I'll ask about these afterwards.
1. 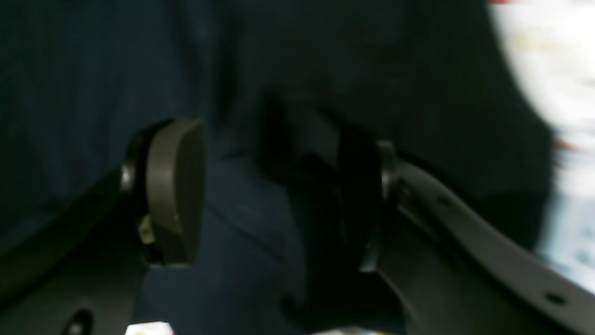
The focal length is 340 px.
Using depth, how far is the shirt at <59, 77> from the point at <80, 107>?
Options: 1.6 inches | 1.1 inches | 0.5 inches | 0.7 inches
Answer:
1.6 inches
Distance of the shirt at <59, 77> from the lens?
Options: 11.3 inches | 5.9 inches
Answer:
11.3 inches
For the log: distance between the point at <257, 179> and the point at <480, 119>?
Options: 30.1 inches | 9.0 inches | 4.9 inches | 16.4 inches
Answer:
4.9 inches
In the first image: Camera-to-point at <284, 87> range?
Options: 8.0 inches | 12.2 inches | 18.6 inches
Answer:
8.0 inches
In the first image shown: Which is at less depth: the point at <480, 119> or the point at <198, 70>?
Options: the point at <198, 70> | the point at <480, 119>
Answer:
the point at <480, 119>
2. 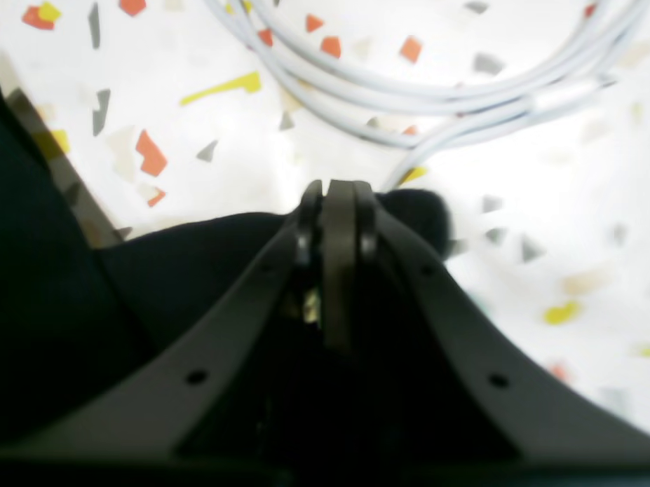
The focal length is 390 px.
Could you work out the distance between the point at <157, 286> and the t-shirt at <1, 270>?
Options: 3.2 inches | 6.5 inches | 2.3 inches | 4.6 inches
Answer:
2.3 inches
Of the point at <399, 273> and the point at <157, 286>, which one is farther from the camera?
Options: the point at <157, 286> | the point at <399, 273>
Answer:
the point at <157, 286>
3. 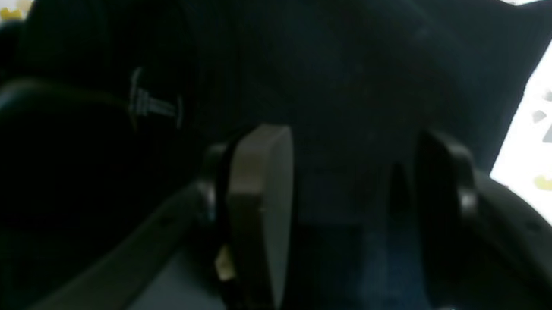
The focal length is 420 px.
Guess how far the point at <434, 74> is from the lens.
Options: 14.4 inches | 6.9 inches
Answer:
6.9 inches
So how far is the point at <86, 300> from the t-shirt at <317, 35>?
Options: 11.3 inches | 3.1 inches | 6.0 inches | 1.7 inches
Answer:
6.0 inches
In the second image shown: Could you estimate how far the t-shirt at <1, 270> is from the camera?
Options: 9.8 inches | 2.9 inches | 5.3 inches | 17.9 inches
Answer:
5.3 inches
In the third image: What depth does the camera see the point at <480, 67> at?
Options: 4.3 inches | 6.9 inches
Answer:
6.9 inches
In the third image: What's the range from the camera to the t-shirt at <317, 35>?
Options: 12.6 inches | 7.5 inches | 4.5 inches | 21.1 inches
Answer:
7.5 inches
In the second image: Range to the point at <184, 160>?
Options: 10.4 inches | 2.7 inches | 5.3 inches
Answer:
5.3 inches
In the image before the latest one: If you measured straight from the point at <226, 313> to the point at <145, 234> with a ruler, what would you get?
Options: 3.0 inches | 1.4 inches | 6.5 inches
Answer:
3.0 inches
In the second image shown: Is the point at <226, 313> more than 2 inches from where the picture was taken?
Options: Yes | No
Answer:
Yes
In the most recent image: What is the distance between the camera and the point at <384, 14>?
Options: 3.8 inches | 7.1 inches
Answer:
7.1 inches
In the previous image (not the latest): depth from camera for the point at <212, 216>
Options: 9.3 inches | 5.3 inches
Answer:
5.3 inches
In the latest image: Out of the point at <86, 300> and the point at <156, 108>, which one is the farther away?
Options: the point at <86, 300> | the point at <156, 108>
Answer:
the point at <156, 108>
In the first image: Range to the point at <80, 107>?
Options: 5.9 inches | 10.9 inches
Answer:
10.9 inches
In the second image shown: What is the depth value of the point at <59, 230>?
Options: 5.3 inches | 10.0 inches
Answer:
5.3 inches
